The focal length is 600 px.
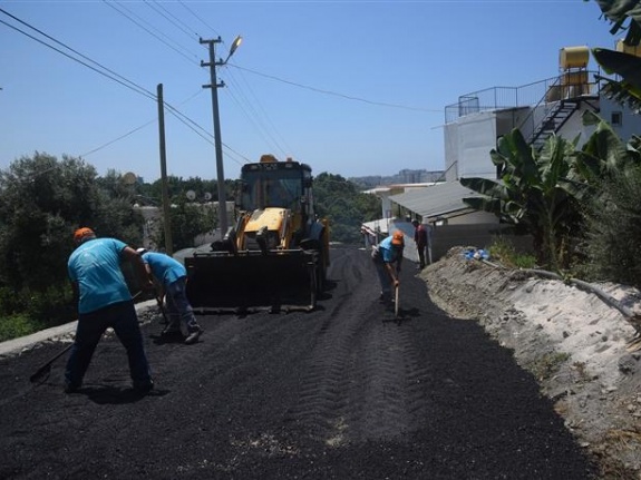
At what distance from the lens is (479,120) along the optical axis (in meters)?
26.1

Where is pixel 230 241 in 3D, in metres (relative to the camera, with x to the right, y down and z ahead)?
(-1.79, 0.02, 11.95)

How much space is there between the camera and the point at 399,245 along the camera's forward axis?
35.5ft

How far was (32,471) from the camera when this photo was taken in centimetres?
438

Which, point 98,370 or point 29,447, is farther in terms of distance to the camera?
point 98,370

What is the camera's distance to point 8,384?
21.6ft

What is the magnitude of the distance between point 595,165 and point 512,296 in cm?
344

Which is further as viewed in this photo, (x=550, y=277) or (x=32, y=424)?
(x=550, y=277)

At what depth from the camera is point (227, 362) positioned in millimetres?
7266

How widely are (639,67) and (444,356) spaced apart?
4023 millimetres

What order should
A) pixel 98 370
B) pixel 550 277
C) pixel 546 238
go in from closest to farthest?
1. pixel 98 370
2. pixel 550 277
3. pixel 546 238

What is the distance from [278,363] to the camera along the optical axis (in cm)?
714

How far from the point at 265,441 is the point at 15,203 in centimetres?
2340

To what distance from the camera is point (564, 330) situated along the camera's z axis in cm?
687

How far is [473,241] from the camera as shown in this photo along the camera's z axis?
1909cm

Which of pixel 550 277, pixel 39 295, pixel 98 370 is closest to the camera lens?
pixel 98 370

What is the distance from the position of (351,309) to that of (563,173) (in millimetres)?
6270

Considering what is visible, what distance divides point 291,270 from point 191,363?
4256mm

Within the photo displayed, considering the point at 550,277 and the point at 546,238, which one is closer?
the point at 550,277

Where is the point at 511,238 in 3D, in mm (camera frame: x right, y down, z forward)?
(5475, -32, 17272)

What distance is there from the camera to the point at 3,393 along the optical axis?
627 centimetres

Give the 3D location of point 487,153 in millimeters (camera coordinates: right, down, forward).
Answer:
(7157, -3720, 25744)

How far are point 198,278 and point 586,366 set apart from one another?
7554mm
